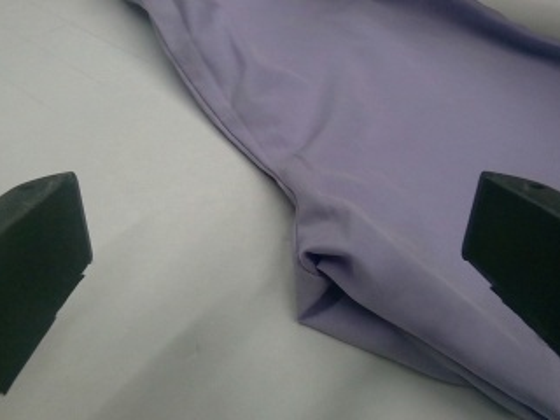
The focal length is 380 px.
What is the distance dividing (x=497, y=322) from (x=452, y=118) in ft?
0.41

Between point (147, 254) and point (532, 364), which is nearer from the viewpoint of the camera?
point (532, 364)

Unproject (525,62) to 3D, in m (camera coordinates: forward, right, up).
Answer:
(0.250, 0.156, 0.094)

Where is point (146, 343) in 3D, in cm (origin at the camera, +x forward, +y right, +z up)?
(11.2, -4.1, -4.1)

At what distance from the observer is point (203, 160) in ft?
0.54

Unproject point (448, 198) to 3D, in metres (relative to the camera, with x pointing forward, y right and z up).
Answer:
(0.165, 0.071, 0.005)

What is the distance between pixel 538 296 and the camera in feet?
0.23

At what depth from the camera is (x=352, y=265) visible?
5.05 inches

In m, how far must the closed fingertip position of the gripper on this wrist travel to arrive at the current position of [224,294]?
0.04

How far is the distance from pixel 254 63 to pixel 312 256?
0.14 meters

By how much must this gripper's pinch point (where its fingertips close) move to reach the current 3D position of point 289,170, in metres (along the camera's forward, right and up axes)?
(0.057, 0.006, 0.012)

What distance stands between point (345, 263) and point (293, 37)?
0.570ft

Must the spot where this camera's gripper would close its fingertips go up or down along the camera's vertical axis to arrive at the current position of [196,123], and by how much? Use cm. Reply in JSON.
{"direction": "up", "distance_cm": 3.7}

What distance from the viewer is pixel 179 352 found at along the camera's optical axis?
0.366 ft

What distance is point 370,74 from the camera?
0.22 m

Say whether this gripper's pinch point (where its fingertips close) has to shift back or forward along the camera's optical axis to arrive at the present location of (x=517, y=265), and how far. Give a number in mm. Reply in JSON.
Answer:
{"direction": "back", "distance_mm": 34}

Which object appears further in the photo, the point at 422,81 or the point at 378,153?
the point at 422,81

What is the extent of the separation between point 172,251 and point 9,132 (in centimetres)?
10.3

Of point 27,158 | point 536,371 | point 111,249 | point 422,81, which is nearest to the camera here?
point 536,371

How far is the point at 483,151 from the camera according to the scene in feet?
0.62

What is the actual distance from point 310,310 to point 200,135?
97 millimetres

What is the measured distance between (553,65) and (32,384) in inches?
12.47

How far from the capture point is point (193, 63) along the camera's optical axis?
212 mm

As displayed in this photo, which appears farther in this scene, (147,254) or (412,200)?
(412,200)

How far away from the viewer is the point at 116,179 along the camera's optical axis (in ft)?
0.50

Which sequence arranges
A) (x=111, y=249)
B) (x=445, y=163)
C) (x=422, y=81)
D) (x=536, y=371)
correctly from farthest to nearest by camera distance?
(x=422, y=81)
(x=445, y=163)
(x=111, y=249)
(x=536, y=371)

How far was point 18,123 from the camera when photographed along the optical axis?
0.555 feet
